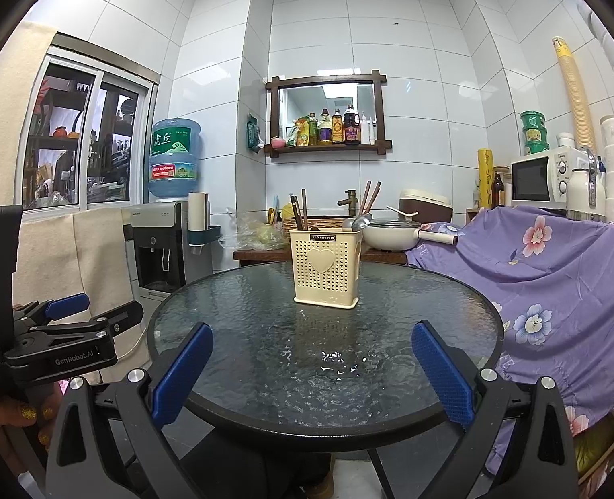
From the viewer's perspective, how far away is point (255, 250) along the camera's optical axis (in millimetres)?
1151

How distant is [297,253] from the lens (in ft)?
1.665

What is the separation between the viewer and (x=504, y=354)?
1.662 ft

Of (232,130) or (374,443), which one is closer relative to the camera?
(374,443)

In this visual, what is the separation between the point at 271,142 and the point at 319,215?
54.8 cm

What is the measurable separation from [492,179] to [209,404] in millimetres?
1537

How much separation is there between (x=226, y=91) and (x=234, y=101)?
96 millimetres

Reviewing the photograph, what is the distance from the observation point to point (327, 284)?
1.626ft

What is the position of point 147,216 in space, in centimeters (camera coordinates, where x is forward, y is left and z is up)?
(95.6, 72.7, 15.1)

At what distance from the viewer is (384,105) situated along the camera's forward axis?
1299 mm

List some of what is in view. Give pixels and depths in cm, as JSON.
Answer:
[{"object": "white pot", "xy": [393, 234], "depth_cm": 100.1}, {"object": "wooden bench", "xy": [264, 254], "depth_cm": 112.3}]

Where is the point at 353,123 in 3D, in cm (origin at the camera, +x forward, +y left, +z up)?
(126.3, -26.3, 71.8)

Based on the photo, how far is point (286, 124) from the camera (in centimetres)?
145.3

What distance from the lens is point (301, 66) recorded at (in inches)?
52.92

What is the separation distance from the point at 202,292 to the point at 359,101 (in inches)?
55.44

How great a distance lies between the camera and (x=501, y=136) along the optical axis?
1.005 metres

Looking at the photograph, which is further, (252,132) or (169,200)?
(252,132)

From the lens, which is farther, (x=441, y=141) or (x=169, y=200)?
(x=441, y=141)
